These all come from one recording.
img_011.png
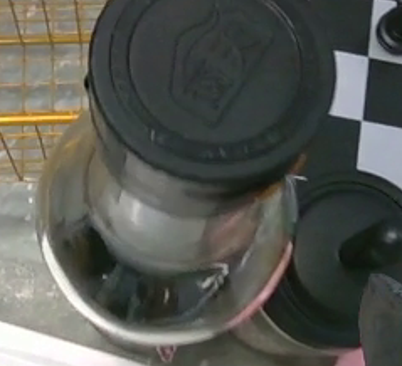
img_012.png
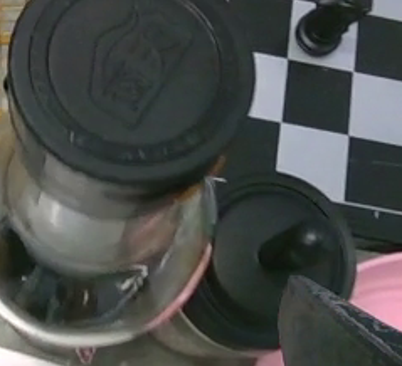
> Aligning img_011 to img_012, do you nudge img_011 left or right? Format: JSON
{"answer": "left"}
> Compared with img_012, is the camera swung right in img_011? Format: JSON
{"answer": "no"}
